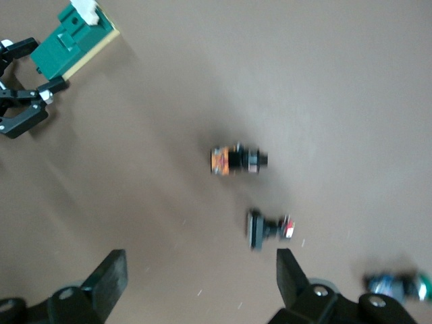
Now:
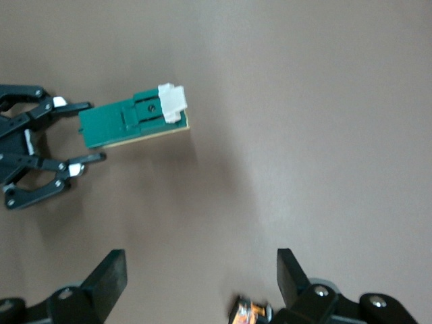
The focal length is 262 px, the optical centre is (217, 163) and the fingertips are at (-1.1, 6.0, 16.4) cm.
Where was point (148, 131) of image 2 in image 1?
[84, 44]
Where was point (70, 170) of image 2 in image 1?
[41, 96]
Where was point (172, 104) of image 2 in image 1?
[84, 6]
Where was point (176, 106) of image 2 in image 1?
[87, 5]
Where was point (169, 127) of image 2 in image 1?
[99, 34]
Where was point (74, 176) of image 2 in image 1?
[49, 103]
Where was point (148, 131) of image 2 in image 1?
[83, 42]
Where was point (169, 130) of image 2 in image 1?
[103, 39]
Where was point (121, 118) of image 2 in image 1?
[61, 43]
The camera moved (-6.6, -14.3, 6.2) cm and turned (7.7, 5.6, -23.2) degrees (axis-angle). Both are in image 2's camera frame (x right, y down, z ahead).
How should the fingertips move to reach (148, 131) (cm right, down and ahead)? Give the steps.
Same point in image 1: (84, 44)
Lens distortion: small
Corrected for the turn = (84, 44) rotated by (-7.7, -5.6, 23.2) degrees = (112, 33)
Shift in y = 33 - 131 = -98 px
Pixels from centre = 33 - 163 = -130 px
Depth = (focal length · move down - pixels from centre · move ahead) / shift = (262 · (-14.3) - (-130) · 6.2) / (-98) = (-3746.6 - (-806)) / (-98) = -2940.6 / (-98) = 30.0 cm
Right of the camera = (x - centre x) · depth / focal length = (148 - 217) · 30.0 / 262 = -7.9 cm
Down from the camera = (y - centre y) · depth / focal length = (131 - 163) · 30.0 / 262 = -3.7 cm
From the fingertips = (right, down, depth) - fingertips = (-7.9, -3.7, 30.0) - (-1.1, 6.0, 16.4) = (-6.8, -9.7, 13.6) cm
Between the fingers? no
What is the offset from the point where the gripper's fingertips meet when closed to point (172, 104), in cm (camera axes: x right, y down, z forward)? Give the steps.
Same point in image 1: (84, 6)
Lens distortion: small
Corrected for the turn = (84, 6) rotated by (-7.7, -5.6, 23.2) degrees = (128, 3)
Shift in y = 3 - 104 = -101 px
Pixels from centre = 3 - 163 = -160 px
Depth = (focal length · move down - pixels from centre · move ahead) / shift = (262 · (-14.3) - (-160) · 6.2) / (-101) = (-3746.6 - (-992)) / (-101) = -2754.6 / (-101) = 27.3 cm
Right of the camera = (x - centre x) · depth / focal length = (172 - 217) · 27.3 / 262 = -4.7 cm
Down from the camera = (y - centre y) · depth / focal length = (104 - 163) · 27.3 / 262 = -6.1 cm
From the fingertips = (right, down, depth) - fingertips = (-4.7, -6.1, 27.3) - (-1.1, 6.0, 16.4) = (-3.6, -12.1, 10.9) cm
Between the fingers? no
